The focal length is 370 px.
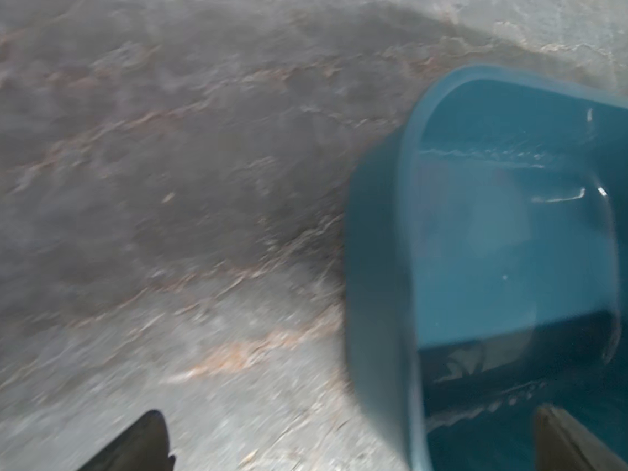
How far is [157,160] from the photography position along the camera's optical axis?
0.489 ft

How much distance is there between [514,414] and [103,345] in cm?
20.0

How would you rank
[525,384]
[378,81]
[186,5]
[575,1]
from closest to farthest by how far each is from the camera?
[186,5] < [378,81] < [525,384] < [575,1]

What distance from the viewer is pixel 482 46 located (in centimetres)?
22.2

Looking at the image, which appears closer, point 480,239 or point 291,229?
point 291,229

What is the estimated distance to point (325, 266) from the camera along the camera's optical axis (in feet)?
0.57

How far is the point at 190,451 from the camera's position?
0.15m

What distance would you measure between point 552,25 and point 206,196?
270mm

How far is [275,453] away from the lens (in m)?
0.16

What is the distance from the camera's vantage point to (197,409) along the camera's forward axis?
0.15 metres

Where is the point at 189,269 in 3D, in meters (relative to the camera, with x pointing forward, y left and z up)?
(0.151, 0.048, -0.012)

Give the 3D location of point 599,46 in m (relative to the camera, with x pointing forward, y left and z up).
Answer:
(0.275, -0.230, 0.143)

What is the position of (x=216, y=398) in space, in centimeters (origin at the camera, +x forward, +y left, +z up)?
(15.1, 3.7, -6.0)

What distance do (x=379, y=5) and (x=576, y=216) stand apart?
0.608 feet

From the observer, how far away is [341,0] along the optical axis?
185mm

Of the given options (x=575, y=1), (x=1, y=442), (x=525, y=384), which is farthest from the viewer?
(x=575, y=1)

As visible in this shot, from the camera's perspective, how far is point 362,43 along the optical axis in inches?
7.42

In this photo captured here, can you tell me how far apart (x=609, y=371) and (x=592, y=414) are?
0.186ft

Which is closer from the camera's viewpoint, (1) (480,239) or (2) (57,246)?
(2) (57,246)

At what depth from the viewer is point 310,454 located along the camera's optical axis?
0.16m

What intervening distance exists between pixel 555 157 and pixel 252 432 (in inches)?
9.11

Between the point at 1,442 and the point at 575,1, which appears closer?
the point at 1,442

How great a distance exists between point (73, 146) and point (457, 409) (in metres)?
0.21
